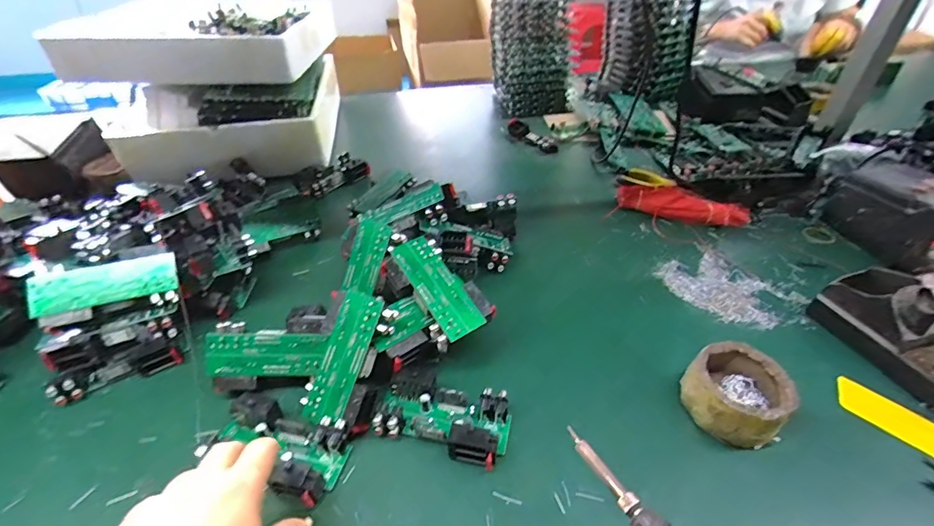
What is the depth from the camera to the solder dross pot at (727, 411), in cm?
41.6
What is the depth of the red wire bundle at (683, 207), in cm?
68.3
